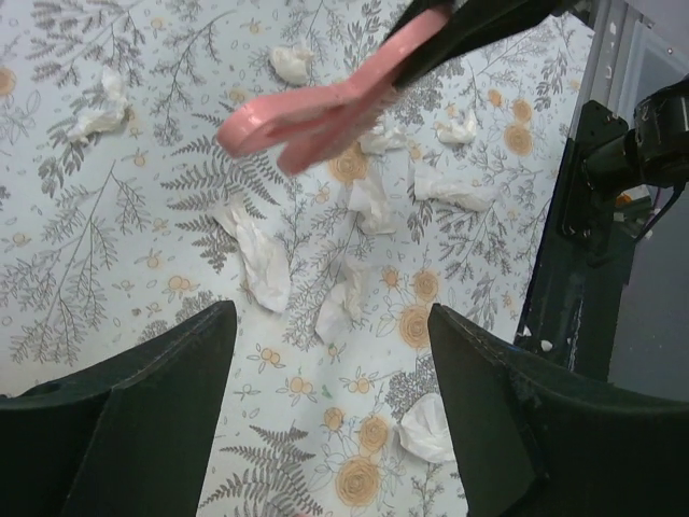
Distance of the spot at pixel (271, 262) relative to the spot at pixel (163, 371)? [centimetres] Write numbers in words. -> twenty-seven centimetres
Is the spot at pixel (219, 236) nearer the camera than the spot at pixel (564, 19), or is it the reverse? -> the spot at pixel (219, 236)
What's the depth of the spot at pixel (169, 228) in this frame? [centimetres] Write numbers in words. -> thirty-five centimetres
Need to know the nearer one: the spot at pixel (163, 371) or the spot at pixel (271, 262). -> the spot at pixel (163, 371)
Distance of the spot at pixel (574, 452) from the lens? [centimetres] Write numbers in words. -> six centimetres
